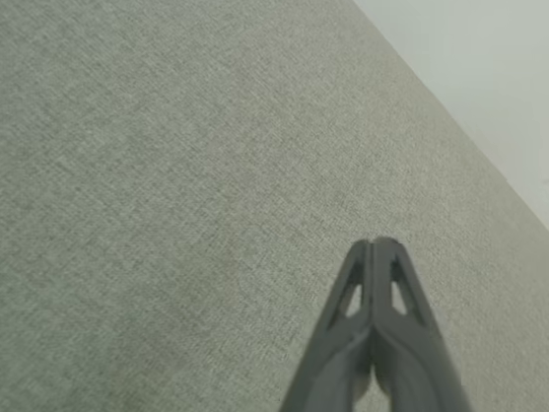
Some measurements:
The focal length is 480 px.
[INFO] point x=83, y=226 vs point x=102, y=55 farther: Point x=102, y=55.
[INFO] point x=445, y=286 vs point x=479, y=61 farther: Point x=479, y=61.
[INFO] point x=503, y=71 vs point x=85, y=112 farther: Point x=503, y=71.
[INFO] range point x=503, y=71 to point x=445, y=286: 407 millimeters.
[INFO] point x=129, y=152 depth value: 179 millimeters.
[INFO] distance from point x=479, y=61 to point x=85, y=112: 501 millimeters.
